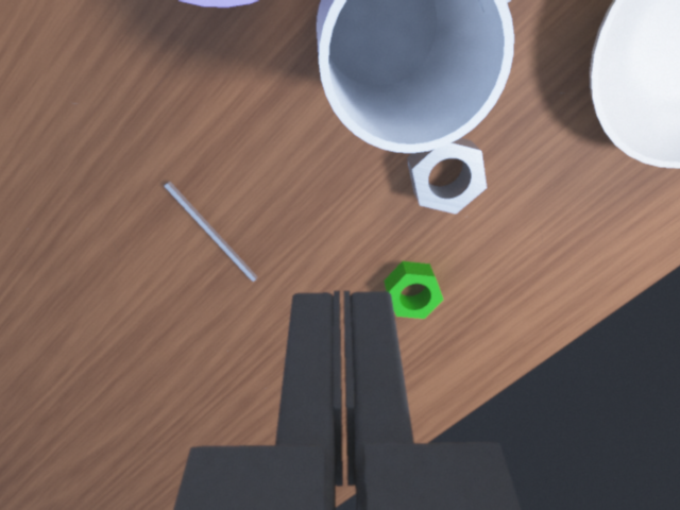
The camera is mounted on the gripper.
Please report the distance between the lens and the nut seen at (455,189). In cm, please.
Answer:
31.0 centimetres
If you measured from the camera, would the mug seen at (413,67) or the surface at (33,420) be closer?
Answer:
the mug seen at (413,67)
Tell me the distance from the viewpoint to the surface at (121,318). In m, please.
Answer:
0.354 metres
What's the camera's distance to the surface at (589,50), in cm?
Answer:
28.7 centimetres
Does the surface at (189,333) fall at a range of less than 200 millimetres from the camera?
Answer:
no
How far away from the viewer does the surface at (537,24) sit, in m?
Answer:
0.280 metres
